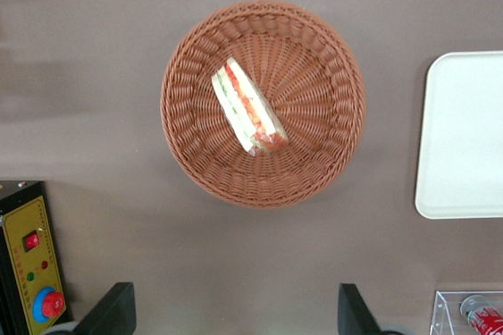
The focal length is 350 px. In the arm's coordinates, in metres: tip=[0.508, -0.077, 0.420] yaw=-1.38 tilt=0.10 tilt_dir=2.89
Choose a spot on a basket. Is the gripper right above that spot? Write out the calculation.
Basket: pixel (297, 59)
Going straight down, the gripper lands at: (266, 145)
Error right in the image ≈ 0.047 m
Error up in the image ≈ 0.132 m
Image right, in the arm's axes = (cos(yaw), sin(yaw)) = (cos(-1.38), sin(-1.38)) = (0.190, -0.982)
Image up, in the arm's axes = (-sin(yaw), cos(yaw)) = (0.982, 0.190)
Move = error right · image right + error up · image up = 0.047 · (0.190, -0.982) + 0.132 · (0.982, 0.190) = (0.139, -0.021) m
Target = tip + move = (0.508, -0.077) + (0.139, -0.021) = (0.647, -0.098) m
Length of the move = √(0.139² + (-0.021)²) = 0.141 m
Lined up (within 0.02 m)? 0.141 ≥ 0.02, so no
